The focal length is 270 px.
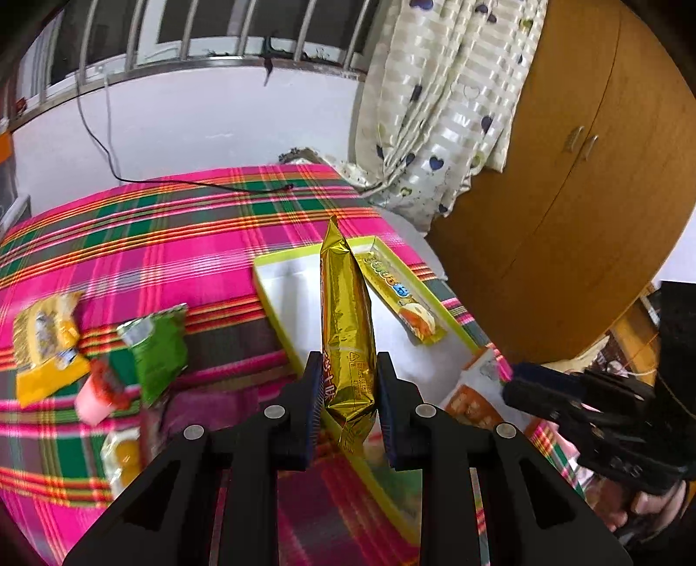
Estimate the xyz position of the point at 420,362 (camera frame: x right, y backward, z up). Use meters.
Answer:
(0.071, -0.245, -0.067)

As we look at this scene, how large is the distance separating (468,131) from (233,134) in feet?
2.21

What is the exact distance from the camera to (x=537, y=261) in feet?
2.33

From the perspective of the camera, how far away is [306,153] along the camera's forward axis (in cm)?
61.8

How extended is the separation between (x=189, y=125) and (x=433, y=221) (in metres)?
0.94

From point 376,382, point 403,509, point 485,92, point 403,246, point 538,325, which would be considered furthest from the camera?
point 538,325

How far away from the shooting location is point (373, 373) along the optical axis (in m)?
0.10

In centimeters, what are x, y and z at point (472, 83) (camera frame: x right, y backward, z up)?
(35.7, -51.8, 59.0)

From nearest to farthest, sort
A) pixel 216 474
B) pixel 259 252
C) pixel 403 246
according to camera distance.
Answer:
1. pixel 216 474
2. pixel 259 252
3. pixel 403 246

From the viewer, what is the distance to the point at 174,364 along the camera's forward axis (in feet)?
0.51

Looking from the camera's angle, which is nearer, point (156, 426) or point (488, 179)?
point (156, 426)

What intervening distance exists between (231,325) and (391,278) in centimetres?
16.7

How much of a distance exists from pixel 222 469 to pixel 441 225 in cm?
110.1

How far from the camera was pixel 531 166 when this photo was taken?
2.098 feet

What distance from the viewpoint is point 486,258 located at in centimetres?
89.1

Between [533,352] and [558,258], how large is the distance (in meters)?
0.34

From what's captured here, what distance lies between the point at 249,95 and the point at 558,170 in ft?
2.93

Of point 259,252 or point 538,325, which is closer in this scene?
point 259,252

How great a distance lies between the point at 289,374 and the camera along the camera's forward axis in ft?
0.69

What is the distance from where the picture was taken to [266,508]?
43 mm

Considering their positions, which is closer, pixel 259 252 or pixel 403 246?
pixel 259 252

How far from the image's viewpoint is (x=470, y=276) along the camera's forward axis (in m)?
0.97

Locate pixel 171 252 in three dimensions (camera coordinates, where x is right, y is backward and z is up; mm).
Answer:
(-205, -264, 47)
